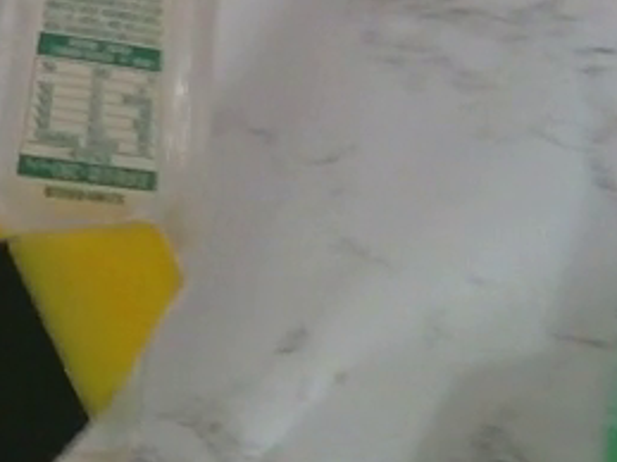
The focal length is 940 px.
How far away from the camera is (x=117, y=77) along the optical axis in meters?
0.200

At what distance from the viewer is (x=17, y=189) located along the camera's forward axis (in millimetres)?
195

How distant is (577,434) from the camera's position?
0.261 meters

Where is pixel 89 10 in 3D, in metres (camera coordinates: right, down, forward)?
(-0.048, -0.048, 0.198)

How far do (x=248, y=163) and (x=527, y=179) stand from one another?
130 mm

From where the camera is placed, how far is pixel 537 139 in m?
0.304

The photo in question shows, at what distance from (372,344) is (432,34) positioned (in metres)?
0.118

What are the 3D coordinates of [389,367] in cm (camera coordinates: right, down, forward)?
(2.4, 4.2, 30.7)

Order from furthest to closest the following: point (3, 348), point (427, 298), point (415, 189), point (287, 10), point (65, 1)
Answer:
point (287, 10), point (415, 189), point (427, 298), point (65, 1), point (3, 348)

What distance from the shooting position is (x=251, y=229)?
1.231 feet

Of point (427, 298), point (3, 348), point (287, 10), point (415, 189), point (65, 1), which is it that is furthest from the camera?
point (287, 10)

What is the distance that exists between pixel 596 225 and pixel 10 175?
0.167 metres

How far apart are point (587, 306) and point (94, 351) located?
0.502 feet

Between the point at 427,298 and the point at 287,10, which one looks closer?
the point at 427,298

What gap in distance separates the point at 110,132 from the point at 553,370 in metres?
0.143

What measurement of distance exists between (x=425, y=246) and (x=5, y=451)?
181mm

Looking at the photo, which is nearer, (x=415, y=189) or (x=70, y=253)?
(x=70, y=253)

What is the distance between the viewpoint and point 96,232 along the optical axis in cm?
17.7

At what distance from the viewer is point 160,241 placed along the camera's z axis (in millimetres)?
190

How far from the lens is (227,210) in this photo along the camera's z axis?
1.280 feet

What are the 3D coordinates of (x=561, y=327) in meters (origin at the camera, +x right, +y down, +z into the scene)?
(0.068, 0.026, 0.275)

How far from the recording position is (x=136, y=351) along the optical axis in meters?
0.178
